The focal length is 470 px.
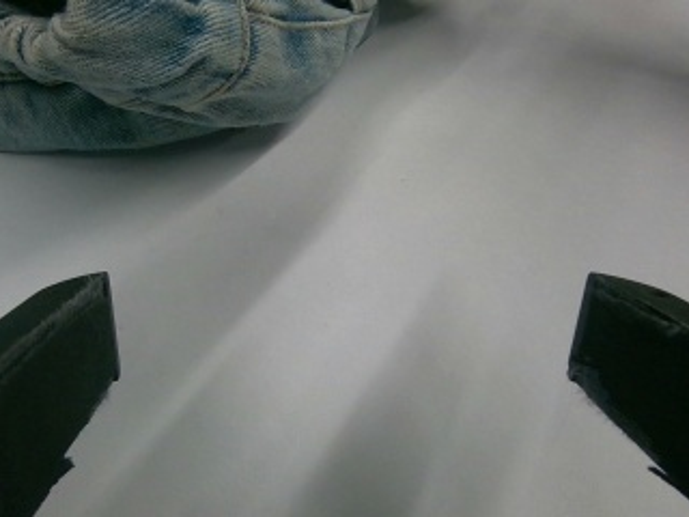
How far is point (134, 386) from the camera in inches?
4.69

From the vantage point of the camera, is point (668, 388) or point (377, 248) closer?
point (668, 388)

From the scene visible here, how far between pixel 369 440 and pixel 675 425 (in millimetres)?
74

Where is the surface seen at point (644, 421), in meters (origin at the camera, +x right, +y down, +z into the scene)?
(0.046, 0.025, 0.076)

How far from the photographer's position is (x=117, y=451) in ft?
0.360

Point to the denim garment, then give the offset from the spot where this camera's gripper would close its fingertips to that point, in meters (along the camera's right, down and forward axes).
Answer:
[136,65], offset (-0.050, -0.055, -0.004)

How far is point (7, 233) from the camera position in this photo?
13.5 centimetres

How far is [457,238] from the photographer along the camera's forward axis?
0.179m

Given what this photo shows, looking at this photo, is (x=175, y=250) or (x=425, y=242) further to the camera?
(x=425, y=242)

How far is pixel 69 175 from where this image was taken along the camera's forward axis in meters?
0.153

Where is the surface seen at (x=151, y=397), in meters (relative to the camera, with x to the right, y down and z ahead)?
(-0.051, 0.037, 0.119)

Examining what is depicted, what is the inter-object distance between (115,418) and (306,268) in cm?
7.2

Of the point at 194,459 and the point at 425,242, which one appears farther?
the point at 425,242

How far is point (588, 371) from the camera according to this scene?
8.4 centimetres

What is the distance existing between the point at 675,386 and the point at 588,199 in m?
0.158

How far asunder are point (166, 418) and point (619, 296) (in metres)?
0.104

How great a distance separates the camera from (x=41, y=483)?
0.059 metres

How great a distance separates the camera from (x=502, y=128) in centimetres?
22.8
